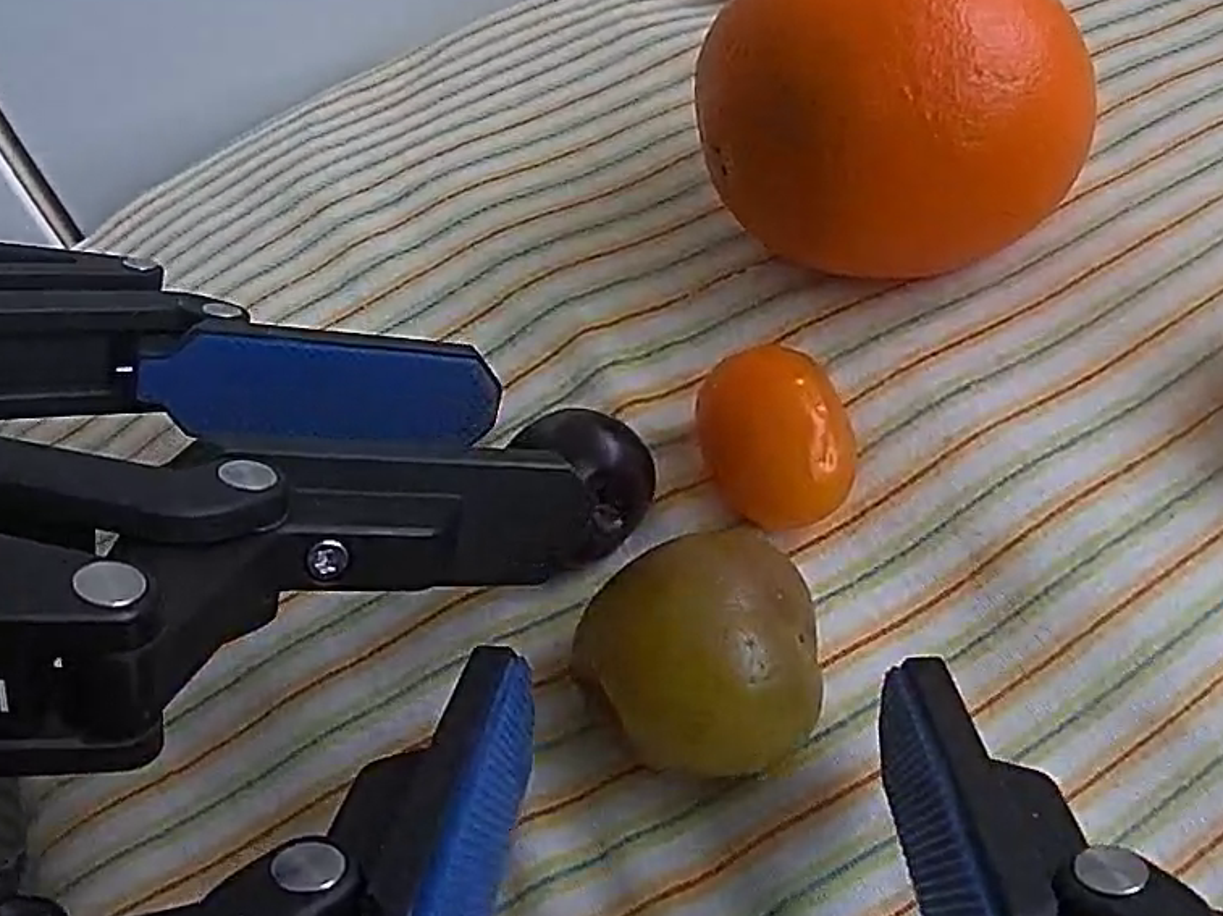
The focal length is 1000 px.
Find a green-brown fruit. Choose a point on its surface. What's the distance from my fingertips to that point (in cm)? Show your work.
Where the fingertips would meet: pixel (703, 700), depth ≈ 12.9 cm
Green-brown fruit: pixel (693, 643), depth ≈ 11.7 cm
Ahead = object depth - fingertip depth = 11.7 - 12.9 = -1.2 cm
Right of the fingertips ≈ -0.1 cm
Down from the fingertips ≈ -1.0 cm
Distance = √(ahead² + right² + down²) = √((-1.2)² + (-0.1)² + (-1.0)²) = 1.6 cm
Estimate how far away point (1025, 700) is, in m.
0.13
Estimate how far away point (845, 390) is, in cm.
16.7
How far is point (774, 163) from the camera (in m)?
0.15
